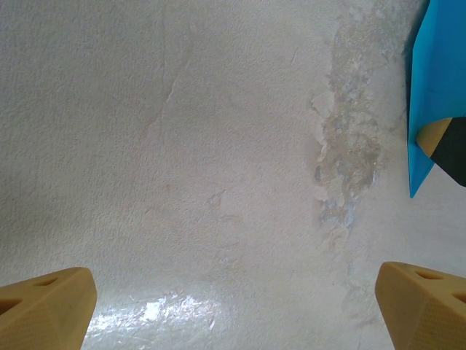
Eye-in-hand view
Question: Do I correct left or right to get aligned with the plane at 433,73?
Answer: right

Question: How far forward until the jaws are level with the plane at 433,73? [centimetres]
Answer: 20.1 cm

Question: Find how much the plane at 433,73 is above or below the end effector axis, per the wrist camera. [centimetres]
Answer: 4.1 cm up

